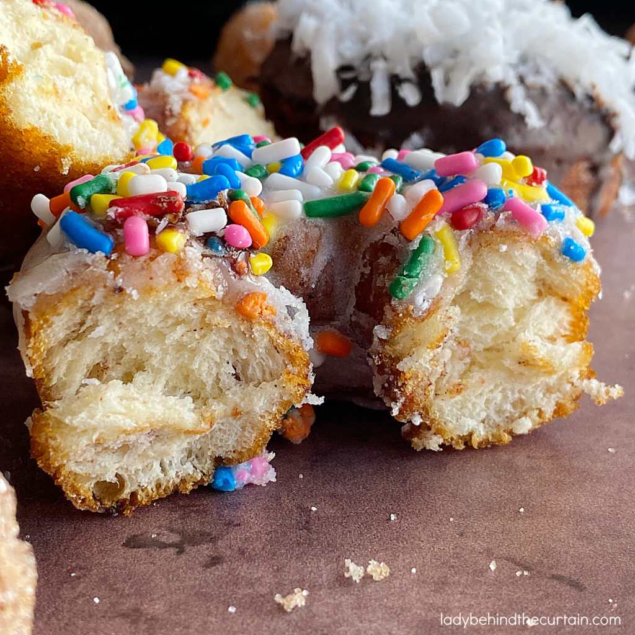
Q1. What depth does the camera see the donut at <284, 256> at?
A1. approximately 13.3cm

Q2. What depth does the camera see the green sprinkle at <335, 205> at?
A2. approximately 13.5cm

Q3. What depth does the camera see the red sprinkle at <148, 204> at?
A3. approximately 12.5cm

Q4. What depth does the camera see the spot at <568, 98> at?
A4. approximately 18.9cm

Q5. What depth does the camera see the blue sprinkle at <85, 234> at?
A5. approximately 12.2cm

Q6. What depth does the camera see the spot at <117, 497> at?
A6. approximately 13.0cm

